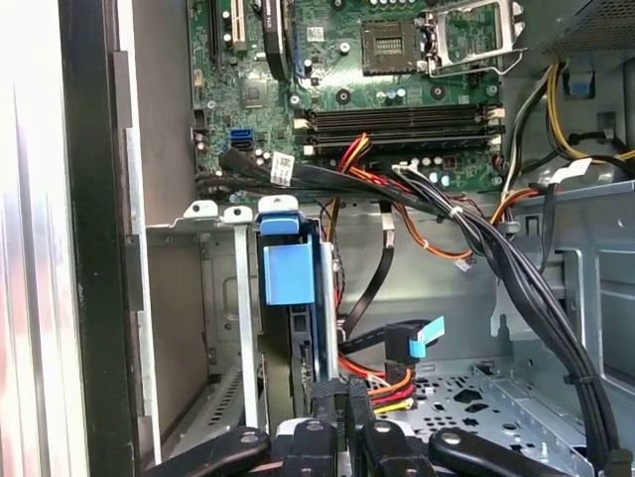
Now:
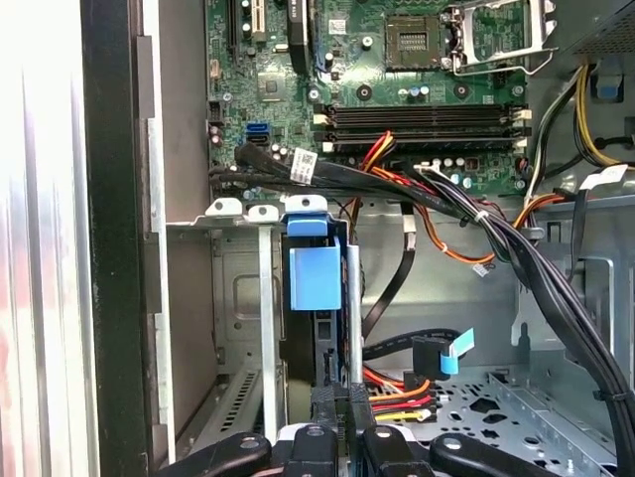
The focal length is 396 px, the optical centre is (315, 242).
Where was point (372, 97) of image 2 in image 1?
[351, 101]
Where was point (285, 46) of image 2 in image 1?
[264, 54]
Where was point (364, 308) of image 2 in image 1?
[348, 304]
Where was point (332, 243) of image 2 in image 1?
[305, 241]
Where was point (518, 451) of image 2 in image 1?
[496, 437]
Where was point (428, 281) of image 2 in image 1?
[413, 278]
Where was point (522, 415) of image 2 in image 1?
[502, 404]
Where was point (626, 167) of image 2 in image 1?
[590, 160]
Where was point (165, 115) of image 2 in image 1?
[144, 125]
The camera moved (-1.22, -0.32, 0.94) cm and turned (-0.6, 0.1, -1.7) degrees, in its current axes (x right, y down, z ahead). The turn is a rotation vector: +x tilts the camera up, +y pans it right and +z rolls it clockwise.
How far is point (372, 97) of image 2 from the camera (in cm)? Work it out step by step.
In image 1: (351, 101)
Lens distortion: small
Without the rotation = (351, 101) rotated by (0.6, -0.1, 1.7) degrees = (355, 97)
Parallax in x = 355 - 372 = -17 px
Pixels from centre = 355 - 315 = 40 px
Depth = (focal length * move right - pixels from centre * move ahead) / parallax = (396 * (-1.22) - 40 * 0.94) / (-17) = (-483.12 - 37.6) / (-17) = -520.72 / (-17) = 30.6 cm
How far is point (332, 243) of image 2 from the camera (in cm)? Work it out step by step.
In image 1: (305, 241)
Lens distortion: small
Without the rotation = (305, 241) rotated by (0.6, -0.1, 1.7) degrees = (304, 237)
Parallax in x = 304 - 332 = -28 px
Pixels from centre = 304 - 315 = -11 px
Depth = (focal length * move right - pixels from centre * move ahead) / parallax = (396 * (-1.22) - (-11) * 0.94) / (-28) = (-483.12 - (-10.34)) / (-28) = -472.78 / (-28) = 16.9 cm
